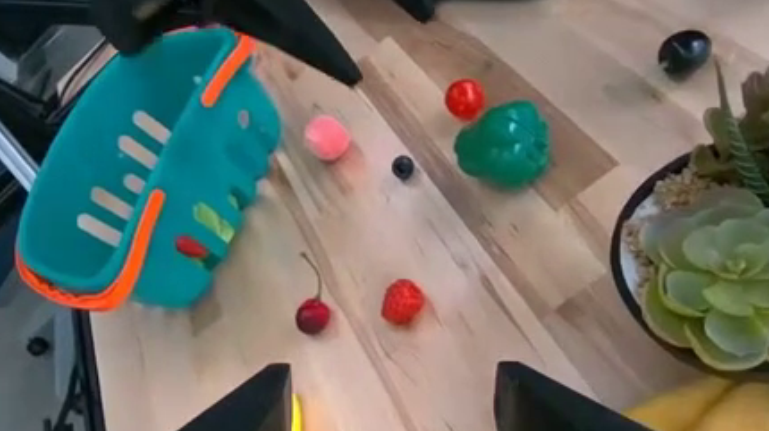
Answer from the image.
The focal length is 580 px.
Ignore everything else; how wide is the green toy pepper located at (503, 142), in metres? approximately 0.050 metres
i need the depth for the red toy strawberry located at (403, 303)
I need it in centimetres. approximately 34.4 centimetres
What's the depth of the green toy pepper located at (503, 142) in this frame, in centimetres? approximately 32.5 centimetres
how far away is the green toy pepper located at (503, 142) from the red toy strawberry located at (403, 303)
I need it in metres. approximately 0.107 metres
